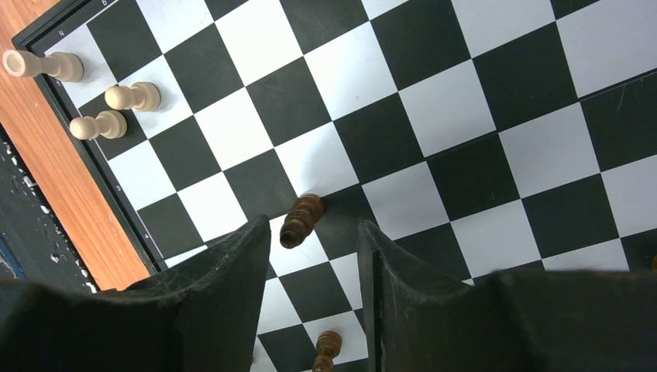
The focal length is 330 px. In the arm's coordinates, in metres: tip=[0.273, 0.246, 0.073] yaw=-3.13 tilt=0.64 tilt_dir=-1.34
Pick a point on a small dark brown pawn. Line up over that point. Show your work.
Small dark brown pawn: pixel (307, 212)
Going straight down, the gripper lands at: (313, 220)
Gap right in the picture ~ -0.004 m
Gap up in the picture ~ 0.001 m
Picture right, in the arm's axes = (cos(yaw), sin(yaw)) = (cos(-3.13), sin(-3.13)) = (-1.000, -0.012)
Picture up, in the arm's axes = (-sin(yaw), cos(yaw)) = (0.012, -1.000)
Move = gap right * picture right + gap up * picture up = -0.004 * (-1.000, -0.012) + 0.001 * (0.012, -1.000) = (0.004, -0.001) m
Target = tip + move = (0.273, 0.246) + (0.004, -0.001) = (0.277, 0.245) m
Length of the move = sqrt(0.004**2 + (-0.001)**2) = 0.004 m
Lined up before the move (within 0.02 m)? 0.004 < 0.02, so yes
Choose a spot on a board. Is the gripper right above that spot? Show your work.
Board: pixel (455, 114)
Going straight down, the gripper lands at: (313, 220)
Gap right in the picture ~ 0.065 m
Gap up in the picture ~ 0.046 m
Picture right, in the arm's axes = (cos(yaw), sin(yaw)) = (cos(-3.13), sin(-3.13)) = (-1.000, -0.012)
Picture up, in the arm's axes = (-sin(yaw), cos(yaw)) = (0.012, -1.000)
Move = gap right * picture right + gap up * picture up = 0.065 * (-1.000, -0.012) + 0.046 * (0.012, -1.000) = (-0.064, -0.047) m
Target = tip + move = (0.273, 0.246) + (-0.064, -0.047) = (0.209, 0.199) m
Length of the move = sqrt((-0.064)**2 + (-0.047)**2) = 0.079 m
Lined up (within 0.02 m)? 0.079 >= 0.02, so no
